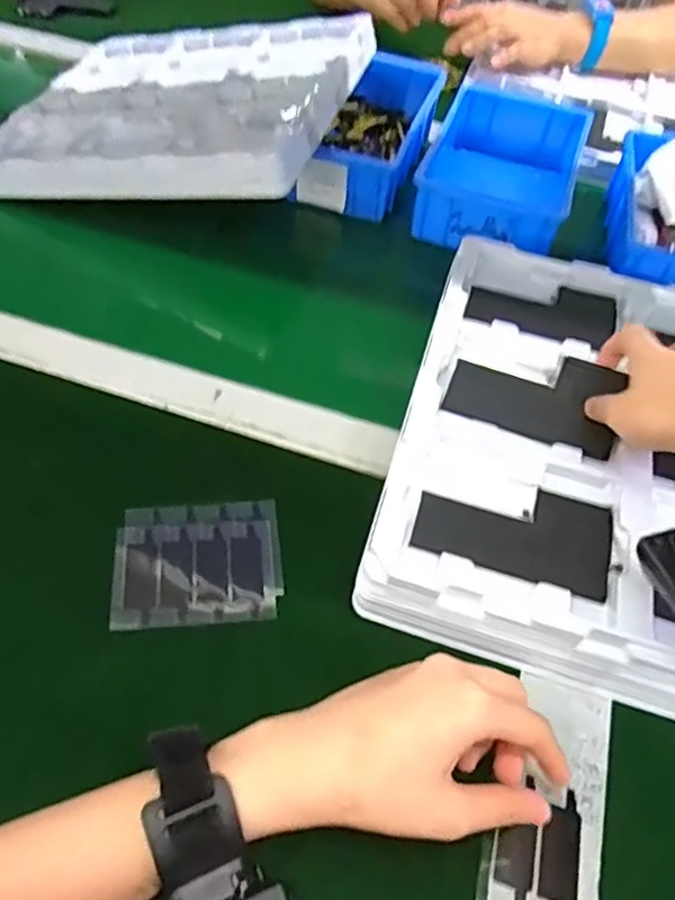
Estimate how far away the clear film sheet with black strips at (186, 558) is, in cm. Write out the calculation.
Edges: (112, 570), (282, 570)
Actual span ≈ 10.2 cm
Span in the image = 282 - 112 = 170 px
Focal length ≈ 670 px
Distance = focal length × actual span / span in the image = 670 × 10.2 / 170 = 40.2 cm
